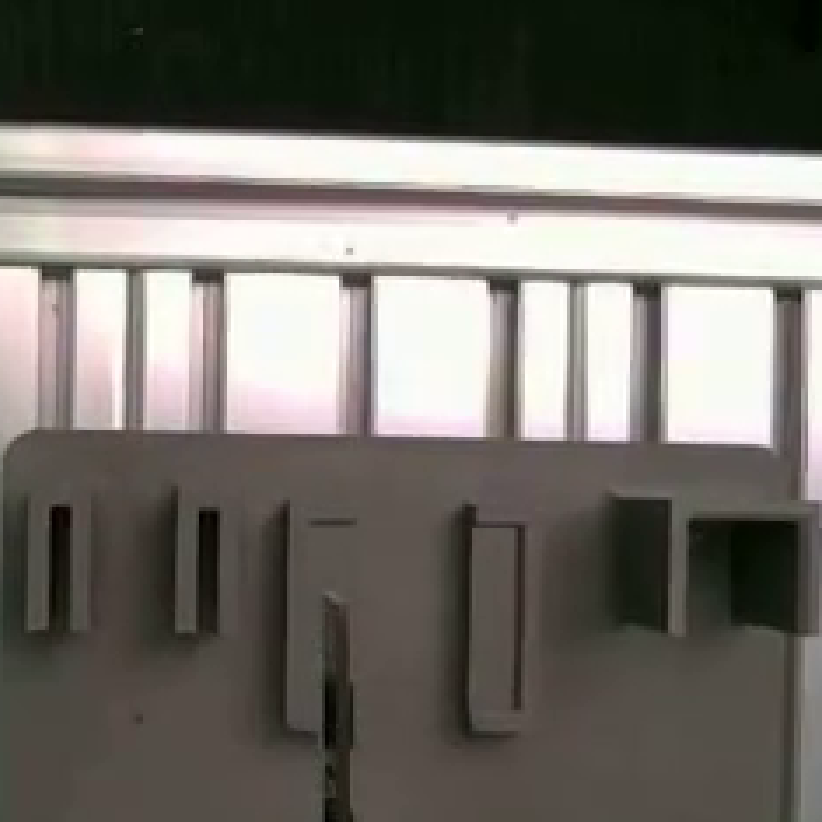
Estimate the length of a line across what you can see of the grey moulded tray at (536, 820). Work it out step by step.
Actual size ~ 20.6 cm
Edges: (3, 803), (783, 815)
Apparent size = sqrt((783 - 3)**2 + (815 - 803)**2) = 780 px
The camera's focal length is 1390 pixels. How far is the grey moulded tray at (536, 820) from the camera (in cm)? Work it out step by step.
Depth = focal length * actual size / apparent size = 1390 * 20.6 / 780 = 36.7 cm
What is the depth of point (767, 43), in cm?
116.7
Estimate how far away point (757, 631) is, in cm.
37.0
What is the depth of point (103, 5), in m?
1.127
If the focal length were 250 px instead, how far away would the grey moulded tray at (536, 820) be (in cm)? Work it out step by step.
Depth = focal length * actual size / apparent size = 250 * 20.6 / 780 = 6.6 cm
